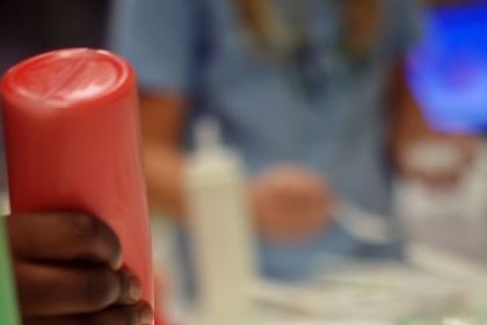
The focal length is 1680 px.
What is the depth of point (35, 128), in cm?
68.2
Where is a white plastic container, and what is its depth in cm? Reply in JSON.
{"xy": [220, 231], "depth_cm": 146.1}
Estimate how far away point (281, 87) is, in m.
1.74
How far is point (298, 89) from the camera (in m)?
1.74
